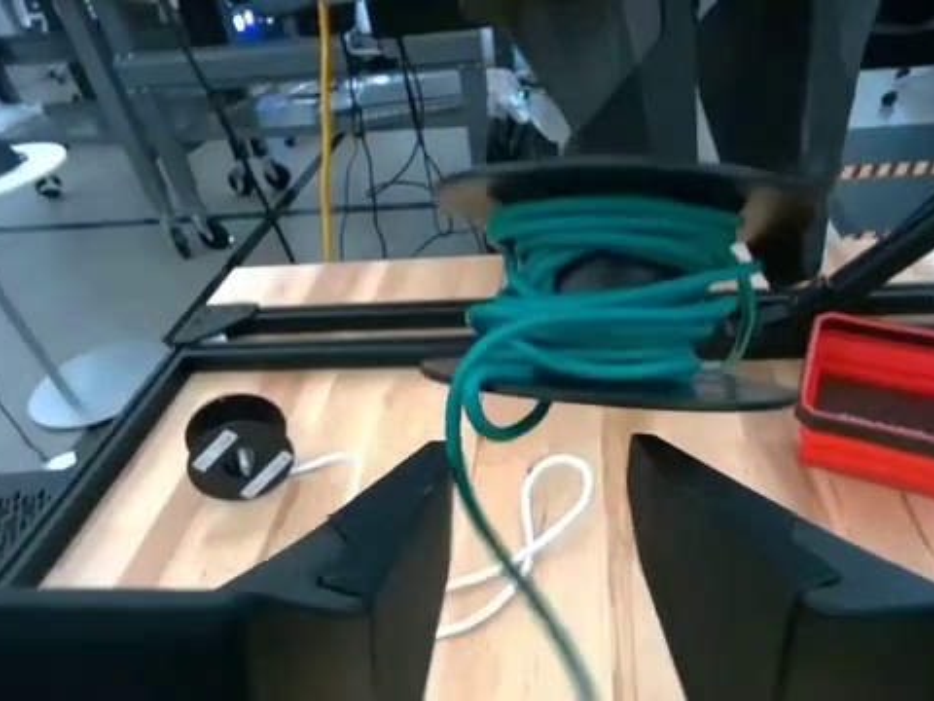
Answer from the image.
Operator: The black round disc @ <242, 458>: how wide (mm)? Just the number.
Robot: 66
